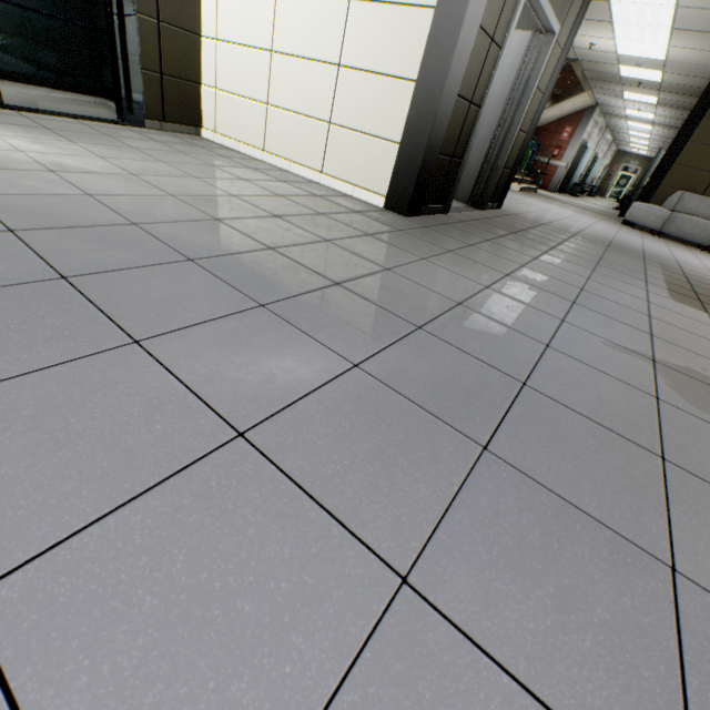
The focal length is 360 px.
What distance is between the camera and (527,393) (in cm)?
139

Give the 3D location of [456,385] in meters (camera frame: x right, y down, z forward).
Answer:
(0.38, 0.11, 1.32)

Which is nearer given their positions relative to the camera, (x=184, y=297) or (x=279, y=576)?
(x=279, y=576)

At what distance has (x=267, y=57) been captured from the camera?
4.05 meters

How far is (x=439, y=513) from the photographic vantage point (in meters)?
0.85

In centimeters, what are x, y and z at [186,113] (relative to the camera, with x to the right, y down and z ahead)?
(-228, -327, 482)

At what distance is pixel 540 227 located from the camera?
213 inches

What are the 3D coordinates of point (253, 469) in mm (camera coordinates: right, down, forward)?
(-237, 268, 828)

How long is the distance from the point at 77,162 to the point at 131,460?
9.38 feet

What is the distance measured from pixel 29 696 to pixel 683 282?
6.07m

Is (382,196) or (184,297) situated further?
(382,196)

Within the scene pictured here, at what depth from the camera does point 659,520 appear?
0.99 metres

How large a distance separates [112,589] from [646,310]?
3625mm

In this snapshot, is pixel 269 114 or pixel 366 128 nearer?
pixel 366 128

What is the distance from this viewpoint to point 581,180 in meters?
21.4

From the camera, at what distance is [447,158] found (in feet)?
12.5

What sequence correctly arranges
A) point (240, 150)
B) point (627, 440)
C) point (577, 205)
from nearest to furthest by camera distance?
point (627, 440), point (240, 150), point (577, 205)

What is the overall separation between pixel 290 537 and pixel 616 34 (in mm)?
10923

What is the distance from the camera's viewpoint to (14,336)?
3.29 ft

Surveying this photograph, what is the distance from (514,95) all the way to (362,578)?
6.04m

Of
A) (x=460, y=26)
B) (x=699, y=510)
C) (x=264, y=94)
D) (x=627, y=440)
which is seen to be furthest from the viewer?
(x=264, y=94)

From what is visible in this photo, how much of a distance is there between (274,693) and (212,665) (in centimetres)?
10

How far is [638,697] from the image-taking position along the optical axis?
63 cm
